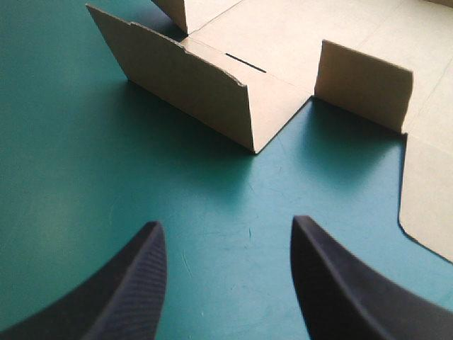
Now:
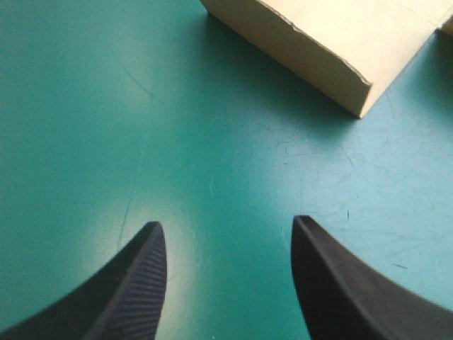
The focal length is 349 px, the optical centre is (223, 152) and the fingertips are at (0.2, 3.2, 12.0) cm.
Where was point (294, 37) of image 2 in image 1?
[188, 64]
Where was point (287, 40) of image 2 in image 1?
[185, 73]
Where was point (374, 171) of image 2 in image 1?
[271, 193]
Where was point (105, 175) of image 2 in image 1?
out of view
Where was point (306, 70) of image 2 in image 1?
[205, 108]
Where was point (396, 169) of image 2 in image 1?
[291, 192]
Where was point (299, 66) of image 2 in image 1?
[200, 107]
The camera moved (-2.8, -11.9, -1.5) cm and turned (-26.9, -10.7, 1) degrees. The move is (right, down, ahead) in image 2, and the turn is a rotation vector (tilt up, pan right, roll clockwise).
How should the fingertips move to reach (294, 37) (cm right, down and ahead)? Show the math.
Match in image 1: (188, 64)
Lens distortion: small
Without the rotation = (188, 64) rotated by (26.9, 10.7, -1) degrees = (250, -152)
Shift in y = -152 - 37 = -189 px
Pixels from centre = -152 - 152 = -304 px
Depth = (focal length · move down - pixels from centre · move ahead) / shift = (349 · (-11.9) - (-304) · (-1.5)) / (-189) = (-4153.1 - 456) / (-189) = -4609.1 / (-189) = 24.4 cm
Right of the camera = (x - centre x) · depth / focal length = (294 - 223) · 24.4 / 349 = 5.0 cm
Down from the camera = (y - centre y) · depth / focal length = (37 - 152) · 24.4 / 349 = -8.0 cm
Offset = (right, down, depth) - fingertips = (5.0, -8.0, 24.4) - (0.2, 3.2, 12.0) = (4.8, -11.2, 12.4) cm
If I closed now, would that point be between the fingertips? no
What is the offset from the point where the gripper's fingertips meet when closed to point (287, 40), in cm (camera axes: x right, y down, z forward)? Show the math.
Match in image 1: (185, 73)
Lens distortion: small
Without the rotation = (185, 73) rotated by (26.9, 10.7, -1) degrees = (247, -137)
Shift in y = -137 - 40 = -177 px
Pixels from centre = -137 - 152 = -289 px
Depth = (focal length · move down - pixels from centre · move ahead) / shift = (349 · (-11.9) - (-289) · (-1.5)) / (-177) = (-4153.1 - 433.5) / (-177) = -4586.6 / (-177) = 25.9 cm
Right of the camera = (x - centre x) · depth / focal length = (287 - 223) · 25.9 / 349 = 4.7 cm
Down from the camera = (y - centre y) · depth / focal length = (40 - 152) · 25.9 / 349 = -8.3 cm
Offset = (right, down, depth) - fingertips = (4.7, -8.3, 25.9) - (0.2, 3.2, 12.0) = (4.5, -11.5, 13.9) cm
If I closed now, would that point be between the fingertips? no
